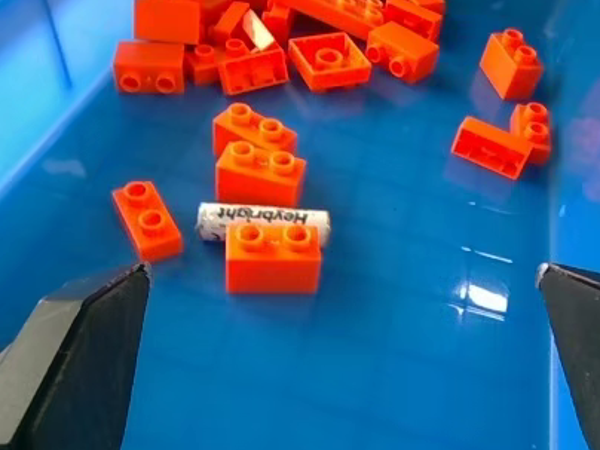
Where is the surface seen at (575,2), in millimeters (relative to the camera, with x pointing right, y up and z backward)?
(142, 115, -306)

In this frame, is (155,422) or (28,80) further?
(28,80)

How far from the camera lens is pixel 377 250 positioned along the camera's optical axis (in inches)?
8.56

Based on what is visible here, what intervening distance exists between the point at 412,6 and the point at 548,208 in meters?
0.14

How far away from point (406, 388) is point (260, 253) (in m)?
0.06

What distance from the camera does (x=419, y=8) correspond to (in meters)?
0.31

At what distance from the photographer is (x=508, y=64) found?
283 millimetres

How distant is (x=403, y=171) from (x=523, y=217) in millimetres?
51

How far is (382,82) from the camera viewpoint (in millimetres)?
288

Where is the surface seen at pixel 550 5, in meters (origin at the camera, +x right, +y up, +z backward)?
(0.137, 0.121, -0.327)

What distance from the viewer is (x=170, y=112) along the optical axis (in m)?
0.26

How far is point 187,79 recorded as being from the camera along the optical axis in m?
0.28

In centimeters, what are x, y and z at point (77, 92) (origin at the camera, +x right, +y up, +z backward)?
(-9.5, 5.6, -25.3)

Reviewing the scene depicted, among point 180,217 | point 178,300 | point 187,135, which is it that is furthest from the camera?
point 187,135

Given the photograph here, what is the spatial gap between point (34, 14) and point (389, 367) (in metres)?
0.18

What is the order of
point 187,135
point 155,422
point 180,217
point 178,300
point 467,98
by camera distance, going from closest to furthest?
point 155,422, point 178,300, point 180,217, point 187,135, point 467,98

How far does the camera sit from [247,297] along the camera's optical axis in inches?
7.80

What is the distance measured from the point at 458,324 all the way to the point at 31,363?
157mm

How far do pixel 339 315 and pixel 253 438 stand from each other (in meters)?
0.05

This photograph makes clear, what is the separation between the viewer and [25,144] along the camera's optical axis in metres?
0.23

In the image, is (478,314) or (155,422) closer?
(155,422)

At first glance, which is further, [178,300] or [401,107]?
[401,107]

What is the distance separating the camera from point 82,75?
10.01 inches
